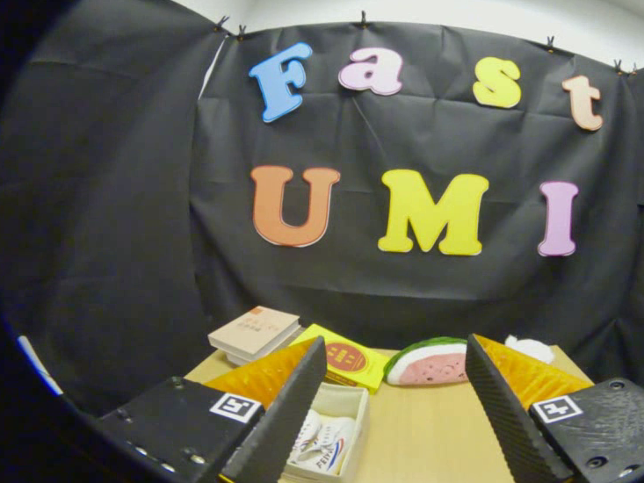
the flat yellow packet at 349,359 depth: 27.2 inches
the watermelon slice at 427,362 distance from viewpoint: 24.5 inches
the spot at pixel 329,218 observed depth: 35.8 inches
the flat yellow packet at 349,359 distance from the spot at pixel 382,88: 38.0 inches
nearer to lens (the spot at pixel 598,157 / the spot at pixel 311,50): the spot at pixel 598,157
